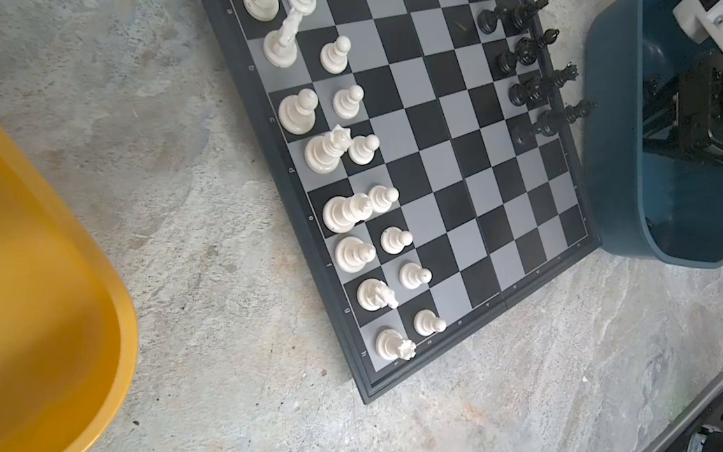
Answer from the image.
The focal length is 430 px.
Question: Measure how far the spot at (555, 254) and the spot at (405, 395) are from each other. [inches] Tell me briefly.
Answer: Measured point to point, the spot at (555, 254) and the spot at (405, 395) are 6.4 in apart.

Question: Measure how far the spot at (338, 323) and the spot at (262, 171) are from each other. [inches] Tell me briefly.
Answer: Measured point to point, the spot at (338, 323) and the spot at (262, 171) are 3.8 in apart.

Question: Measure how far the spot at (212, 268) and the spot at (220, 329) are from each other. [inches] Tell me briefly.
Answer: Measured point to point, the spot at (212, 268) and the spot at (220, 329) are 1.3 in apart.

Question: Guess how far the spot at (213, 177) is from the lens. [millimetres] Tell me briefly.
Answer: The distance from the camera to the spot at (213, 177) is 259 mm.

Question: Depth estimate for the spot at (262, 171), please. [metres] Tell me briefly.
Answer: In this image, the depth of the spot at (262, 171) is roughly 0.270 m.

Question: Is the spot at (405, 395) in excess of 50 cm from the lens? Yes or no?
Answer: no

